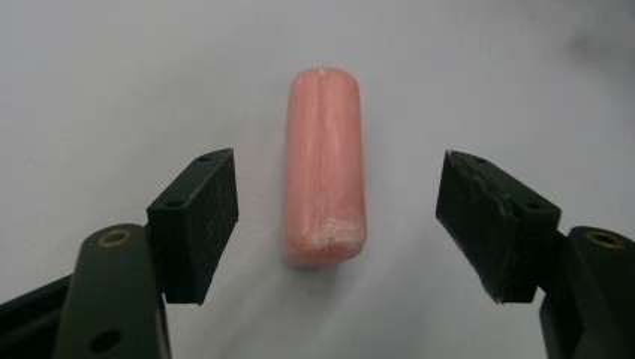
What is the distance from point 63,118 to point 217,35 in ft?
0.318

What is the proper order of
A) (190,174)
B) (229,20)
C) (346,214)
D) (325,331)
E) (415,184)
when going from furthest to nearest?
(229,20) > (415,184) > (325,331) > (346,214) > (190,174)

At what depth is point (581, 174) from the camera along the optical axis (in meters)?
0.194

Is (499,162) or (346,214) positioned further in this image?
(499,162)

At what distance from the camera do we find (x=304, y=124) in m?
0.126

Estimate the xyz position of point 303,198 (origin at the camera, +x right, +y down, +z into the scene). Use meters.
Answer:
(-0.005, 0.007, 0.115)

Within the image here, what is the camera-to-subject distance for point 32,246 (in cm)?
14.8

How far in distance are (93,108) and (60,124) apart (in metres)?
0.018

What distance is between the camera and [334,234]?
0.364ft

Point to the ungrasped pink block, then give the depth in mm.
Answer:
[322,163], 119 mm

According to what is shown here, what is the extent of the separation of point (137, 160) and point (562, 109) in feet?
0.843

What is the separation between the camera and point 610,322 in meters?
0.051

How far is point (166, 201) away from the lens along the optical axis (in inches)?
2.98

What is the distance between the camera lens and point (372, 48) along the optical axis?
0.676ft

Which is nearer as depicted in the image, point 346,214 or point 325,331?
point 346,214

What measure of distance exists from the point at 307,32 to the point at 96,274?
18.6 centimetres

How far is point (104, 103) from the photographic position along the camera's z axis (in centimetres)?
17.6

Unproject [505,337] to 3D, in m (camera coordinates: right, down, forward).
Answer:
(0.092, 0.077, 0.158)
